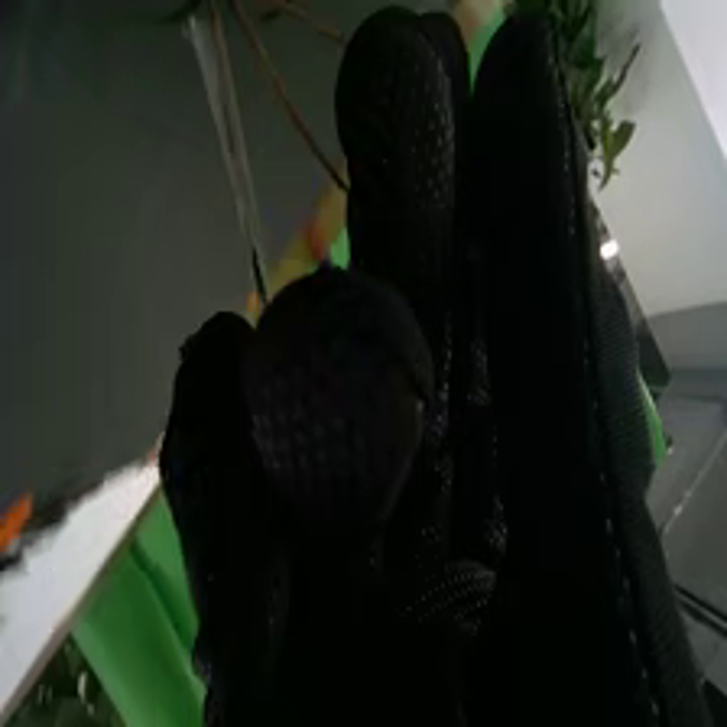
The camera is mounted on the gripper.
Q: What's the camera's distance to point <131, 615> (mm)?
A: Looks like 1326 millimeters.
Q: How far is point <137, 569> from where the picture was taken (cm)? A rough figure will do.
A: 137 centimeters.
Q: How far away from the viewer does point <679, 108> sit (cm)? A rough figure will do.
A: The depth is 250 centimeters.
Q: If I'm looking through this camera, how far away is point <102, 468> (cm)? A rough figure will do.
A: It's about 24 centimeters away.
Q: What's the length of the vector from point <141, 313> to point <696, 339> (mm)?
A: About 4140 millimeters.
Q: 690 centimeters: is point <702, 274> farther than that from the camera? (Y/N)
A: N
